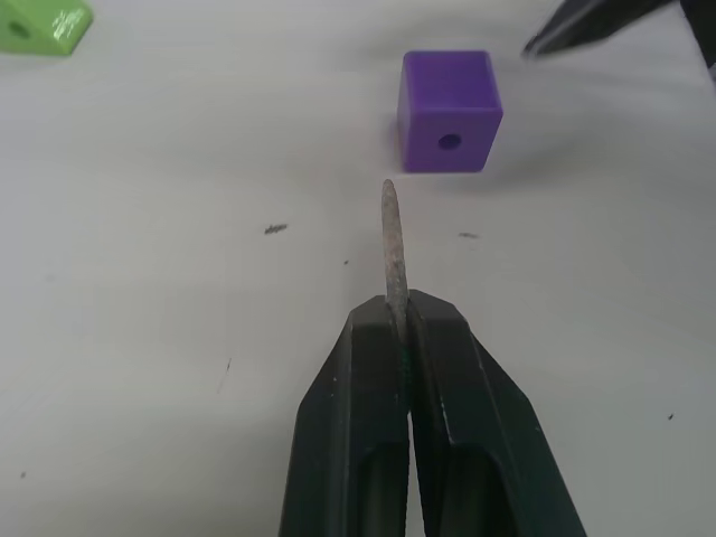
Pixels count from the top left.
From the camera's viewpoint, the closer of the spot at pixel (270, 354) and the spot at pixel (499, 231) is the spot at pixel (270, 354).
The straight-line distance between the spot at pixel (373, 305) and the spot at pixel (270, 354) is 0.040 m.
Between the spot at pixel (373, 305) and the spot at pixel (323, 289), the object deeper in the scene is the spot at pixel (323, 289).
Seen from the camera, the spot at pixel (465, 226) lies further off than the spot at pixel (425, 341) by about 0.065 m.
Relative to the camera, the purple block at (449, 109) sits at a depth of 0.128 m.
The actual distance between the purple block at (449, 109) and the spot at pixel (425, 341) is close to 0.082 m.
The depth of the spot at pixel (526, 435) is 0.061 m.
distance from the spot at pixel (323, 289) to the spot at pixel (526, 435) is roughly 0.074 m
